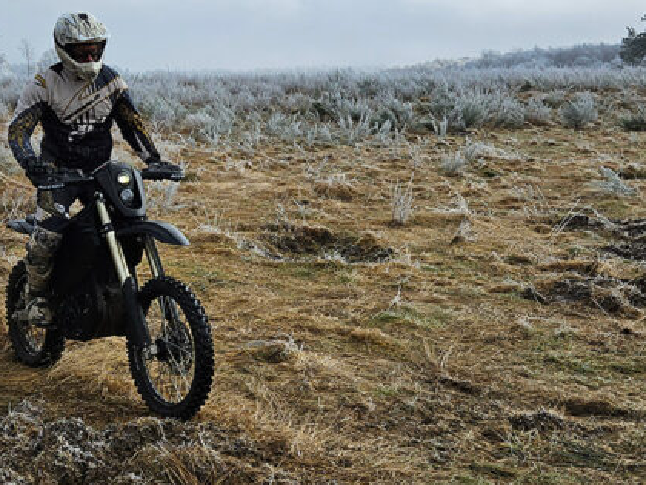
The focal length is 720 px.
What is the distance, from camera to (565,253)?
6.82m

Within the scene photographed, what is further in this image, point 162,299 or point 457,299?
point 457,299

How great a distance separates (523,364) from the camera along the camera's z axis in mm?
4329

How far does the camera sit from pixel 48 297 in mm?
3778

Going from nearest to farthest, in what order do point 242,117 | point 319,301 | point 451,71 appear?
point 319,301, point 242,117, point 451,71

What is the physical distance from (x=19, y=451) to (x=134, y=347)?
28.7 inches

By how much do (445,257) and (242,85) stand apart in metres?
17.8

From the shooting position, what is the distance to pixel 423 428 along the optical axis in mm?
3475

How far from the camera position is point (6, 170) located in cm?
1019

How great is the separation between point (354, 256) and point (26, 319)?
11.7 ft

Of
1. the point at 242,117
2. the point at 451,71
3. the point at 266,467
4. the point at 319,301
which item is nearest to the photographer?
the point at 266,467

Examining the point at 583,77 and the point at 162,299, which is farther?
the point at 583,77

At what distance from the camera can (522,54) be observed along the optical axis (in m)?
61.6

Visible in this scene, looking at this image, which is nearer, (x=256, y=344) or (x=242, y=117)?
(x=256, y=344)

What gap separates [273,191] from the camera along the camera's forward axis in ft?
30.9

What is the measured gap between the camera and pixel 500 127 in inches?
646

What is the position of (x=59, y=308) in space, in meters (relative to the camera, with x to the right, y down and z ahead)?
(-1.44, 0.36, 3.76)

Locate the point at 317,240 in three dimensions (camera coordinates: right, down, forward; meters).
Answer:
(-0.09, -0.01, 7.23)

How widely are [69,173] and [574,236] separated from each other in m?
5.49

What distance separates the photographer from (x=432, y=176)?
1088cm

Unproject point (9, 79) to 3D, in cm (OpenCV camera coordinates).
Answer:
(-1493, -774, 3272)

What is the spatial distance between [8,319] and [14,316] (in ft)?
0.58

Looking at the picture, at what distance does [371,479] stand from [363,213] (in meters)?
5.69
